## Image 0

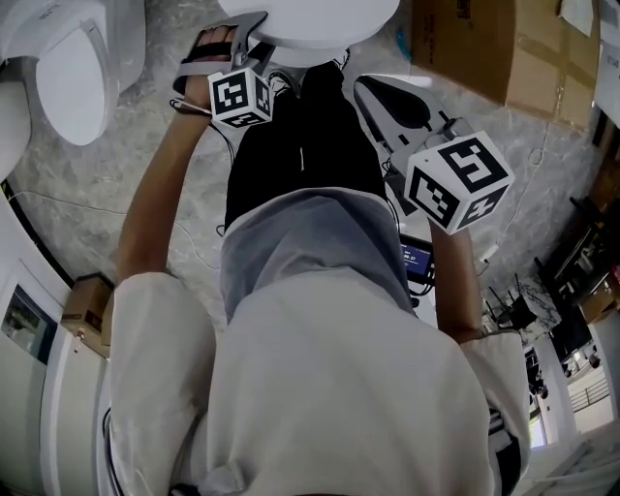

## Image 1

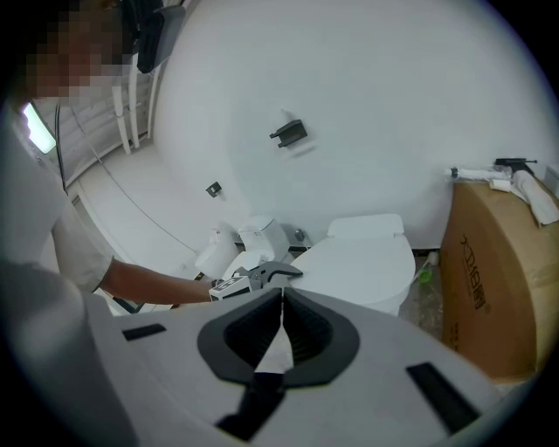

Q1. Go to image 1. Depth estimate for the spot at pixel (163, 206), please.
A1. 177.8 centimetres

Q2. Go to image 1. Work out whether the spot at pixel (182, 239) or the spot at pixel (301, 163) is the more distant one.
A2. the spot at pixel (182, 239)

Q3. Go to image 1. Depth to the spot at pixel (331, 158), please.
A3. 66.6 centimetres

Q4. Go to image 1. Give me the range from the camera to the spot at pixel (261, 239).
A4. 102.0 centimetres

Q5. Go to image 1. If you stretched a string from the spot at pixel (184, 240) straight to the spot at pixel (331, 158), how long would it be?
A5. 249.9 centimetres

